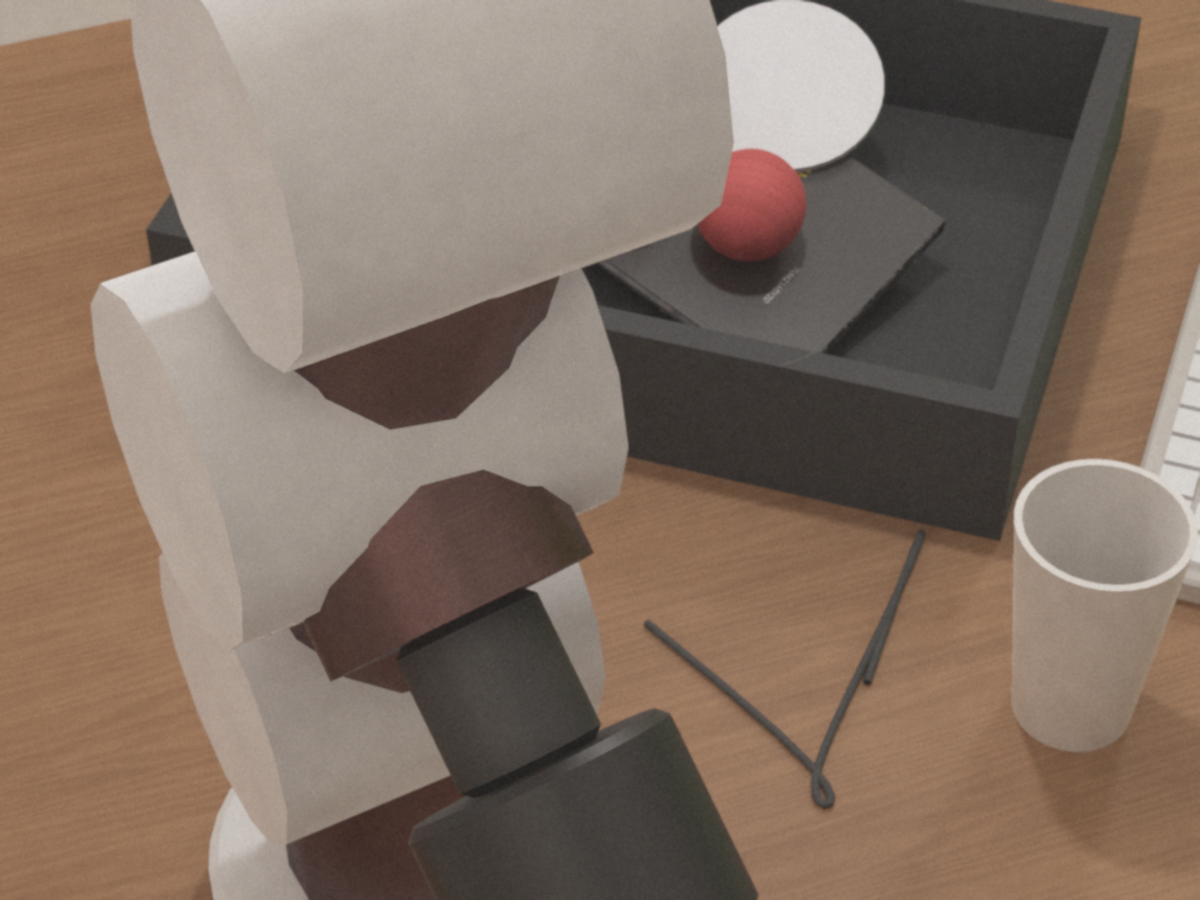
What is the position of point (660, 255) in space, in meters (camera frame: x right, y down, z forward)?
(0.029, -0.092, 1.252)

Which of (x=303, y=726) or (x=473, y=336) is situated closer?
(x=473, y=336)

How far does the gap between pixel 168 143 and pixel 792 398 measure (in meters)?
0.490

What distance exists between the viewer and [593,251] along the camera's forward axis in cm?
68.2

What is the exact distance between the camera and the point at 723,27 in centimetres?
130.4

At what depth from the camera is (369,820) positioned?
3.058ft

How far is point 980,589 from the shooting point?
1145mm

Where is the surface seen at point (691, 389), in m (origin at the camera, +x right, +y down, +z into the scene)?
(0.040, -0.026, 1.161)

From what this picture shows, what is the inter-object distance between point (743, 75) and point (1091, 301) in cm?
20.0

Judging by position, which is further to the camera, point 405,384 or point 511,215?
point 405,384

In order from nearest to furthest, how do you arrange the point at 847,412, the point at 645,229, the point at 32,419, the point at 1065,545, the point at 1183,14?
the point at 645,229 → the point at 1065,545 → the point at 847,412 → the point at 32,419 → the point at 1183,14

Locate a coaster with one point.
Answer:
[800, 82]

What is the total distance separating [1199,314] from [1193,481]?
0.115m

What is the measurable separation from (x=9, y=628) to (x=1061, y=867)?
1.475 feet

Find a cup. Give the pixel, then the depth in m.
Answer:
(1085, 624), 1.016 m

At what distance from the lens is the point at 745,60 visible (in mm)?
1296

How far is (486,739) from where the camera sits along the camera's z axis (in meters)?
0.743

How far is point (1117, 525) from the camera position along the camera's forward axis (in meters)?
1.061

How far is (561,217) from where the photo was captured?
660 millimetres
